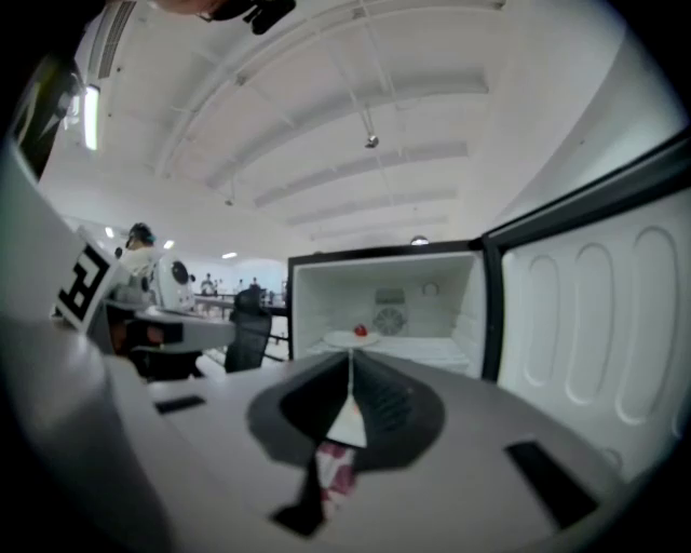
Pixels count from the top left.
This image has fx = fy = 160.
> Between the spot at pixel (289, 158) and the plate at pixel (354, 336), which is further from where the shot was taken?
the spot at pixel (289, 158)
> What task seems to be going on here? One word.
Loading
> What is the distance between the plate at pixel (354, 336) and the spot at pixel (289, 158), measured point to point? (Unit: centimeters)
336.9 centimetres
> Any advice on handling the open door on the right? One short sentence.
Keep the arm clear of it and don't knock it while moving in or out.
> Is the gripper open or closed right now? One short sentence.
It looks closed, with the fingertips together near the round white piece.
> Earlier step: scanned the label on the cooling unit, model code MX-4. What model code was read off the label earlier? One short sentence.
The model code read earlier was MX-4.
